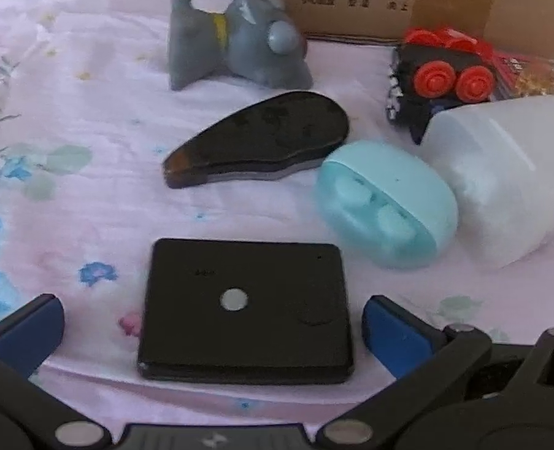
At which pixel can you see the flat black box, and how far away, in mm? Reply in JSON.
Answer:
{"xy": [247, 313], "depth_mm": 144}

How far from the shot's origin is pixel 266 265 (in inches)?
6.14

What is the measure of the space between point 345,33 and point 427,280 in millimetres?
164

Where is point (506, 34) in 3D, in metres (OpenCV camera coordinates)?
(0.159, -0.122, 0.261)

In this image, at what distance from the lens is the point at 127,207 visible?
17.3cm

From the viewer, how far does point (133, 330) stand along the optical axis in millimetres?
143

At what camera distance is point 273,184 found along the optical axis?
0.189 m

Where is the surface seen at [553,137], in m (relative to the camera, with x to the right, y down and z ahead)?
(0.121, -0.034, 0.169)

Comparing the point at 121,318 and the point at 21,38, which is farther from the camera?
the point at 21,38

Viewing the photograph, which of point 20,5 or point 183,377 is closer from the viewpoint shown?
point 183,377

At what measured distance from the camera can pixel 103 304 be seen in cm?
14.8

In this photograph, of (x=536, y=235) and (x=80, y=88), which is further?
(x=80, y=88)

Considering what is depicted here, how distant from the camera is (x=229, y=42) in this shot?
0.204 m

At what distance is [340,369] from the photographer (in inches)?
5.34

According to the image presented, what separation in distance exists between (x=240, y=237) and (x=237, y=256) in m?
0.016

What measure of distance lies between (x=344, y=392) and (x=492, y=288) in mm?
76

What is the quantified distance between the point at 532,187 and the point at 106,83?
0.671ft

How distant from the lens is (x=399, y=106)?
0.657 feet
